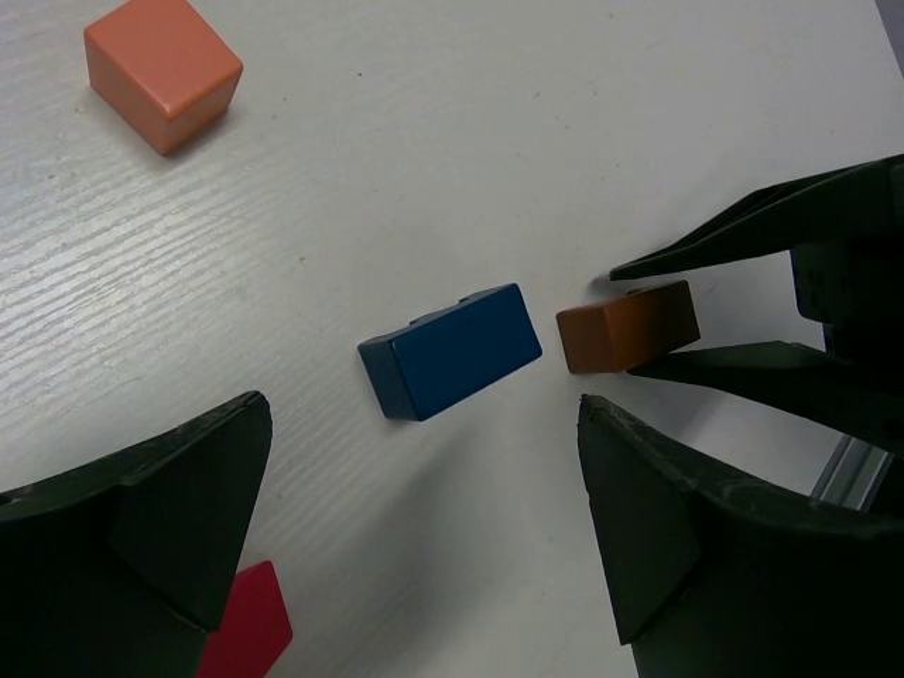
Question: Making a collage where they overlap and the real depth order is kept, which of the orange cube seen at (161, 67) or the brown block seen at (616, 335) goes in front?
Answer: the orange cube

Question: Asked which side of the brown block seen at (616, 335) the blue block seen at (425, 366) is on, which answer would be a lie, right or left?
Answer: right

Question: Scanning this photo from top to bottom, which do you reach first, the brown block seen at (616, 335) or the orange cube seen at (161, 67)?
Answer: the orange cube

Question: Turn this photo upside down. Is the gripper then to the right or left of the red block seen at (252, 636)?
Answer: left

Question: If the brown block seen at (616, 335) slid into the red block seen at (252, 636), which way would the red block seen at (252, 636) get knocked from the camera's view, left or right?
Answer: left

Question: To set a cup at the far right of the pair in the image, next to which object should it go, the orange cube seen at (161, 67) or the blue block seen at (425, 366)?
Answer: the blue block

